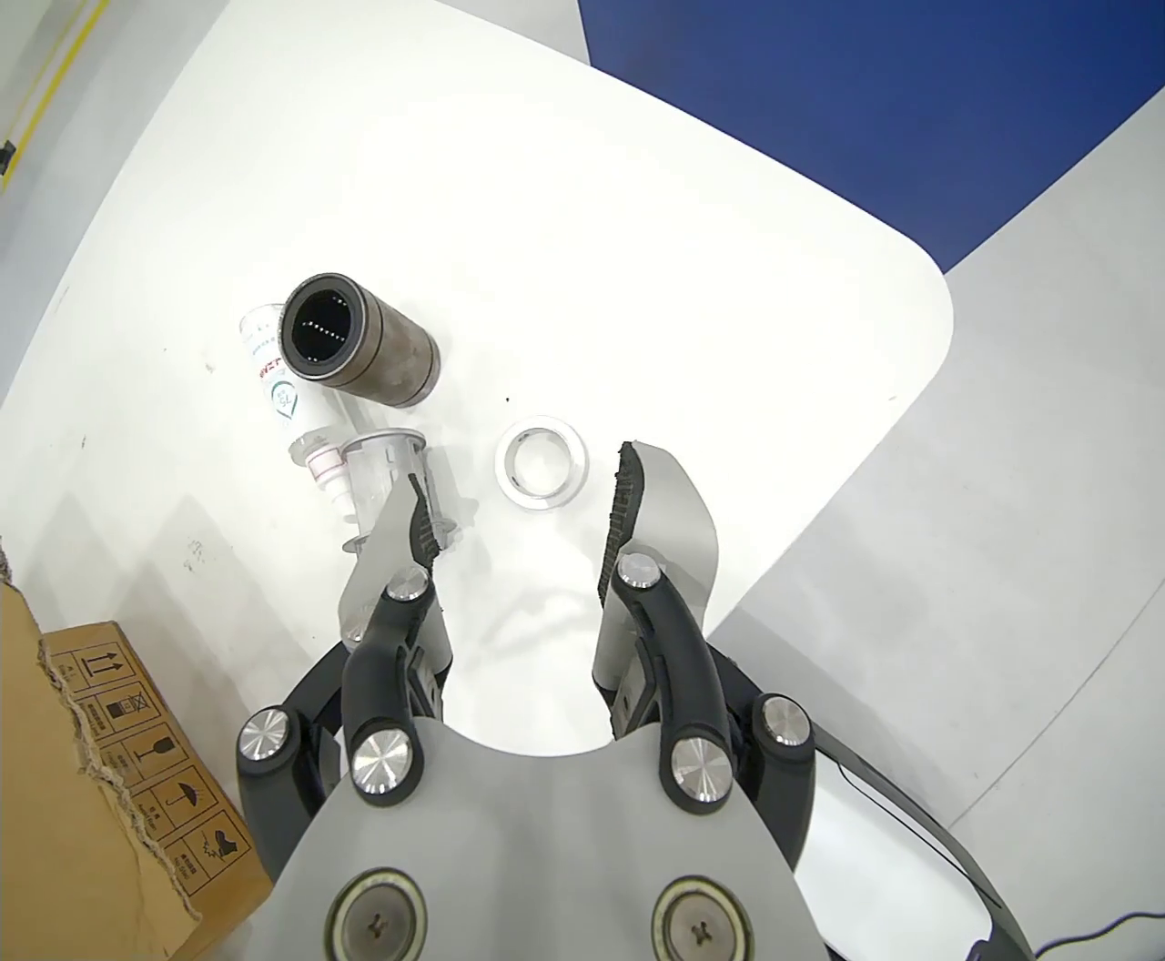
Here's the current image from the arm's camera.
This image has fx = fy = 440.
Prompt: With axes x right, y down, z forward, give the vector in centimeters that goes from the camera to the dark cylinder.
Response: -8.9, -5.7, 19.2

